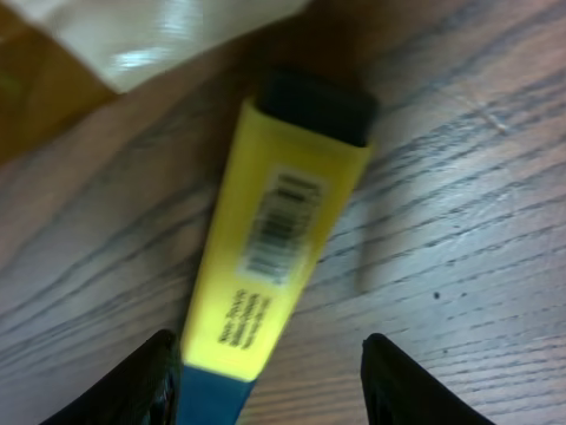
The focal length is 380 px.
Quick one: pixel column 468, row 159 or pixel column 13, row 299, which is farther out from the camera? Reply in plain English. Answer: In this photo, of pixel column 13, row 299 and pixel column 468, row 159, the more distant one is pixel column 13, row 299.
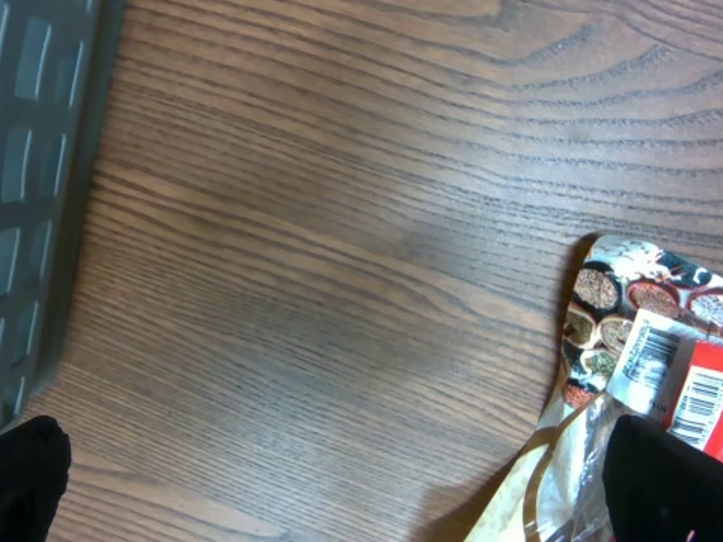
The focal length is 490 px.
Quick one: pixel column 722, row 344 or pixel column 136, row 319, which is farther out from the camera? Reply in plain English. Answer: In this photo, of pixel column 136, row 319 and pixel column 722, row 344, the more distant one is pixel column 136, row 319.
